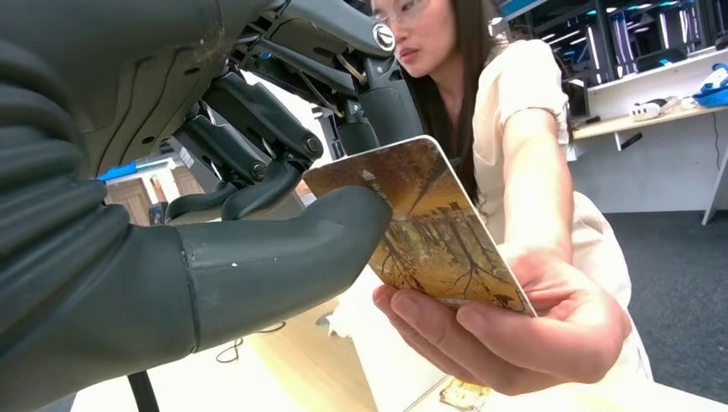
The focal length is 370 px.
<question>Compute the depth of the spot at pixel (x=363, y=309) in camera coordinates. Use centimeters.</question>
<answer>42.1</answer>
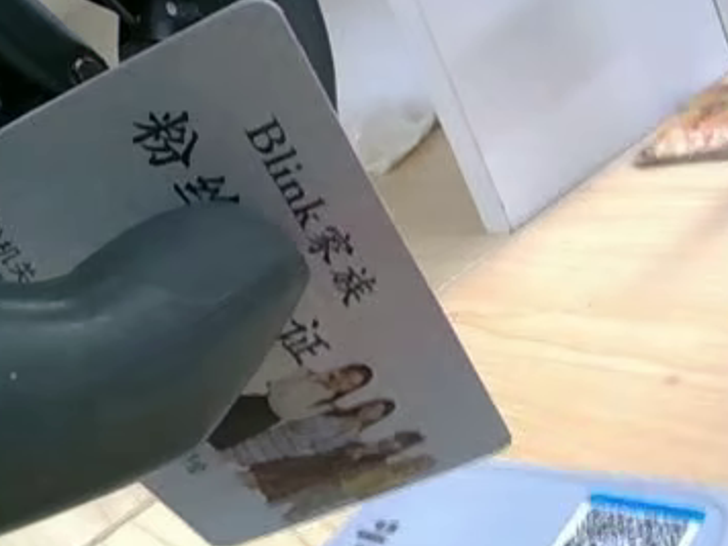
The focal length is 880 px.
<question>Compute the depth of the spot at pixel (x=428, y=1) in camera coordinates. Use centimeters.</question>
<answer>37.3</answer>
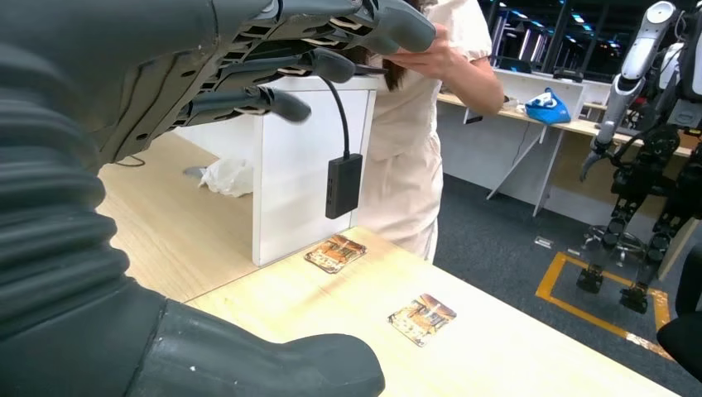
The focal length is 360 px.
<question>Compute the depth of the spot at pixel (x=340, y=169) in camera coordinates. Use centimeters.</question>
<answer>38.6</answer>
